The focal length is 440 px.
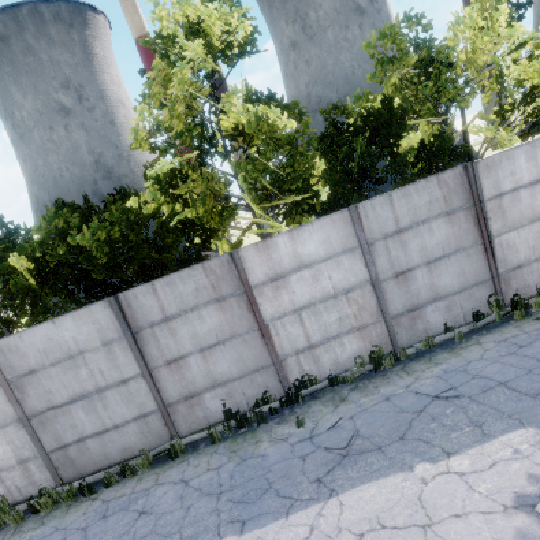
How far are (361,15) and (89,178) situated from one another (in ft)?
169

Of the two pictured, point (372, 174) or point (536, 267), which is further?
point (372, 174)

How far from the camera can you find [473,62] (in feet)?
61.3

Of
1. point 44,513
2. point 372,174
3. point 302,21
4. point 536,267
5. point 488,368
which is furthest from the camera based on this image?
point 302,21

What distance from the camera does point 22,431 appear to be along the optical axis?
9.69 meters

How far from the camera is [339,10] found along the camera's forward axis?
76.9m

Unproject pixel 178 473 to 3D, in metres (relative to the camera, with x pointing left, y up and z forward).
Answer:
(1.88, -4.23, 8.60)

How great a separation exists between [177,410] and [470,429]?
256 inches

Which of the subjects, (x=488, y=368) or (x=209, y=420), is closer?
(x=488, y=368)

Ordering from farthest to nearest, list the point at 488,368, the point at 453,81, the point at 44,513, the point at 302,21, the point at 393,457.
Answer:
the point at 302,21, the point at 453,81, the point at 44,513, the point at 488,368, the point at 393,457

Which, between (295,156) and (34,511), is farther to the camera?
(295,156)

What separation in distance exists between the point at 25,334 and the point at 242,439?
528cm

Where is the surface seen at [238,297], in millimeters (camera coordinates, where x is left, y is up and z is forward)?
(720, -697, 10211)

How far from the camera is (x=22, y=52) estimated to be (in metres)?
70.5

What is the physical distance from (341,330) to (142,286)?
4750 millimetres

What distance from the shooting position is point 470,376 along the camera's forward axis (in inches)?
326

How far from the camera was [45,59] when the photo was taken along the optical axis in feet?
233

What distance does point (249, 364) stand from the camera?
10.3 meters

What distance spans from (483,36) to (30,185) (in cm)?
7489

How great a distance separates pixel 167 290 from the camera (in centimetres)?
1003

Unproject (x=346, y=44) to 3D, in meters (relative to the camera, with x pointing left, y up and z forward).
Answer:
(-12.76, 36.46, 77.09)

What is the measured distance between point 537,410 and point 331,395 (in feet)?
13.8

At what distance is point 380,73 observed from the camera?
1595 centimetres
